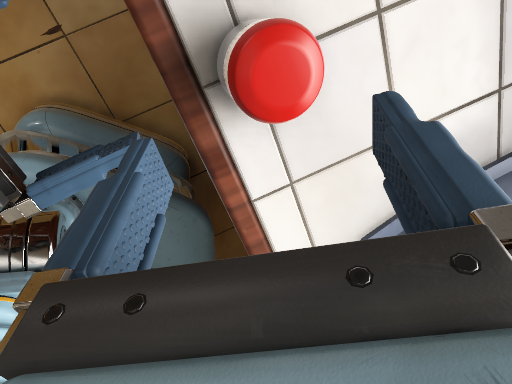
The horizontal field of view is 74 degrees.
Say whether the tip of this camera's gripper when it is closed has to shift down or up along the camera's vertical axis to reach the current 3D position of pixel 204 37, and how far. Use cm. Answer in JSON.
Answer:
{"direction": "up", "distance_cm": 8.7}

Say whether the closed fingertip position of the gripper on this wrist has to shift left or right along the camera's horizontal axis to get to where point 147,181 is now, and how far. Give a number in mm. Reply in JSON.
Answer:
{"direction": "left", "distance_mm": 48}

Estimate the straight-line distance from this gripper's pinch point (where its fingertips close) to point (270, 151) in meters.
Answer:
0.14

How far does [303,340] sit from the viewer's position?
0.05m

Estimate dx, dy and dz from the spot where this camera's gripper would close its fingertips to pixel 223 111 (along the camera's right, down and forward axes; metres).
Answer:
(-0.029, -0.041, 0.111)

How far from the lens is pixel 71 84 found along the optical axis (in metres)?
0.99

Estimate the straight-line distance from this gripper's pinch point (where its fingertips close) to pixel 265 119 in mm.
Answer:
66

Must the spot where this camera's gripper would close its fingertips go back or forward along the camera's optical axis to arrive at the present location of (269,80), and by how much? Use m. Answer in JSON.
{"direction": "forward", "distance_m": 0.047}

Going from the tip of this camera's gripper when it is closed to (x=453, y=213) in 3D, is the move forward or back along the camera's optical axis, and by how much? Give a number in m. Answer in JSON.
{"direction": "back", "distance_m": 0.072}

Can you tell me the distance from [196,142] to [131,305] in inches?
8.42

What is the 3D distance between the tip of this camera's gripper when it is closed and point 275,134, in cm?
13.4

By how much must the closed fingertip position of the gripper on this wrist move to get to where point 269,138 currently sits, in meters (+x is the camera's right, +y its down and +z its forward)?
(0.008, -0.023, 0.130)

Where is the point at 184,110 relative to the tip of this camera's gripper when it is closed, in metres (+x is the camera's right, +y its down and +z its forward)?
(-0.057, -0.040, 0.103)

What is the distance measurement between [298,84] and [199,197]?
107.6cm

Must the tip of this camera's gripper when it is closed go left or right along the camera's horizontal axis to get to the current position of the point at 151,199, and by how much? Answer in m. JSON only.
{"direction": "left", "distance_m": 0.047}

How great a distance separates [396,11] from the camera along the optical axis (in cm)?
26.1

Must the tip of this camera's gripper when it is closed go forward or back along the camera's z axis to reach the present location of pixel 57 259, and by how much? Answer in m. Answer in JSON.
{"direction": "back", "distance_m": 0.055}

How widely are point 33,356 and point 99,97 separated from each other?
1.10 m

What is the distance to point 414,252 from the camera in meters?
0.06

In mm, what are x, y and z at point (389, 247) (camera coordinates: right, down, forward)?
(25, 10, 64)
